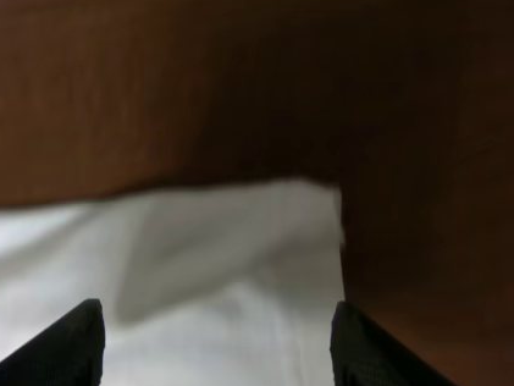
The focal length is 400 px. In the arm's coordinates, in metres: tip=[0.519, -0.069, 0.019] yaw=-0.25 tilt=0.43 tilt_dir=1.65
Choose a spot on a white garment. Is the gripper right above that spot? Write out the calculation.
White garment: at (206, 264)
Where the gripper would land: (230, 300)
Error right in the image ~ -0.007 m
Error up in the image ~ 0.012 m
Image right, in the arm's axes = (cos(yaw), sin(yaw)) = (cos(-0.25), sin(-0.25)) = (0.969, -0.247)
Image up, in the arm's axes = (-sin(yaw), cos(yaw)) = (0.247, 0.969)
Move = error right * image right + error up * image up = -0.007 * (0.969, -0.247) + 0.012 * (0.247, 0.969) = (-0.004, 0.013) m
New position = tip + move = (0.519, -0.069) + (-0.004, 0.013) = (0.515, -0.056) m
Distance to move = sqrt((-0.004)**2 + 0.013**2) = 0.014 m
Lined up (within 0.02 m)? 0.014 < 0.02, so yes
